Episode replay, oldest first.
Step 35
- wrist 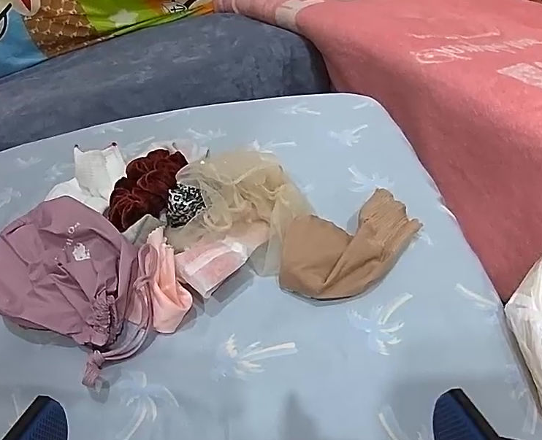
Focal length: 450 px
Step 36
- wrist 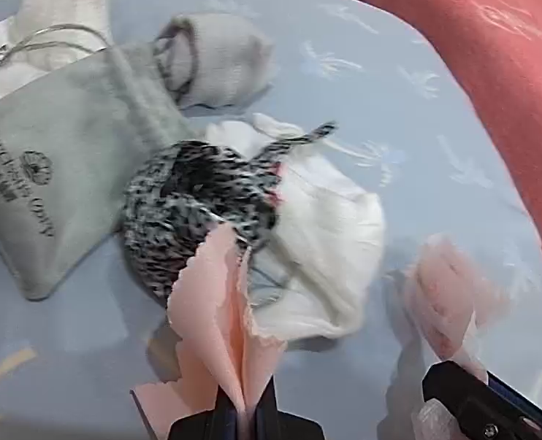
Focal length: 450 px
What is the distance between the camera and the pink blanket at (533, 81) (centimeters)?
The pink blanket at (533, 81) sits about 40.1 centimeters away.
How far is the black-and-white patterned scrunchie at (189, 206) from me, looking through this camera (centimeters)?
15.2 centimeters from the camera.
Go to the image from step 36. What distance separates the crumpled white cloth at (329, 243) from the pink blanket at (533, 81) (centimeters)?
Around 36.0 centimeters.
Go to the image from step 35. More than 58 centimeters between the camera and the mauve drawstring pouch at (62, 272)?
Nope
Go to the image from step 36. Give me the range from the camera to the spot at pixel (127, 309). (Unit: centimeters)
Roughly 15.8 centimeters.
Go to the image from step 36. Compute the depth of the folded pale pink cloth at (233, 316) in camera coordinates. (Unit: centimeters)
Close to 11.6 centimeters.
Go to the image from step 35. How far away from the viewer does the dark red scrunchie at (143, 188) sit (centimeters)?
35.8 centimeters from the camera.
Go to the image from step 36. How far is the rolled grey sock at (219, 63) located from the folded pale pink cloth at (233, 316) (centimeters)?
Around 13.4 centimeters.
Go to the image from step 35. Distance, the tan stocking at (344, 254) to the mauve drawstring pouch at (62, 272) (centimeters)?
That's roughly 21.2 centimeters.
